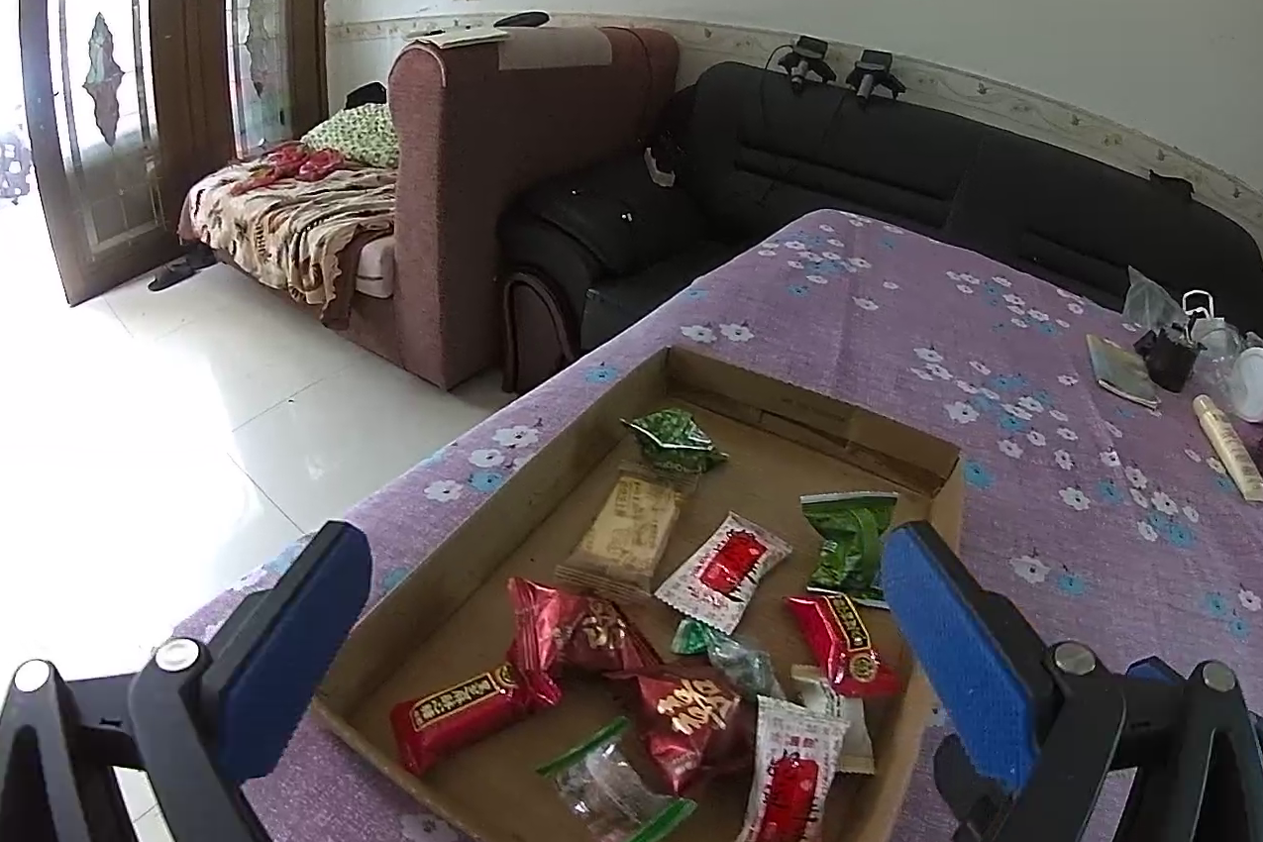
The green pea snack packet at x=671, y=442 is approximately 40 mm in width.
Of the box and the green pea snack packet at x=671, y=442, the one nearer the lens is the box.
